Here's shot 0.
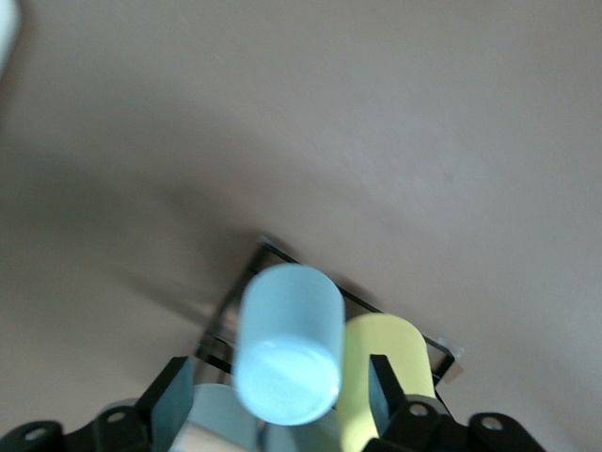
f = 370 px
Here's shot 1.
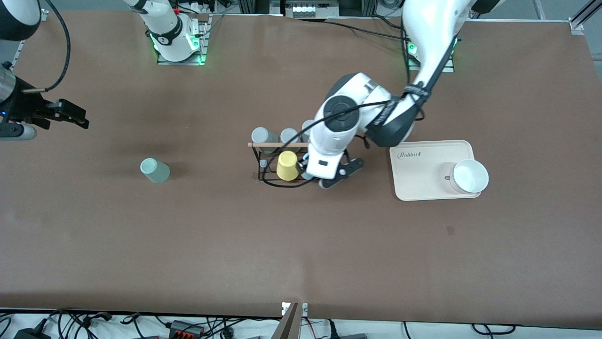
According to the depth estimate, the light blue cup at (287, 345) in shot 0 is one hundred ninety-three millimetres from the camera.
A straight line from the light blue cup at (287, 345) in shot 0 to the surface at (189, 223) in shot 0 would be one hundred eighty millimetres long.
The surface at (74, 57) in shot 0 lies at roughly two hundred ninety-four millimetres from the camera.
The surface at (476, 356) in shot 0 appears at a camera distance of three hundred seventy-seven millimetres.
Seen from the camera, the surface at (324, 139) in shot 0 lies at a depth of three hundred eighteen millimetres.
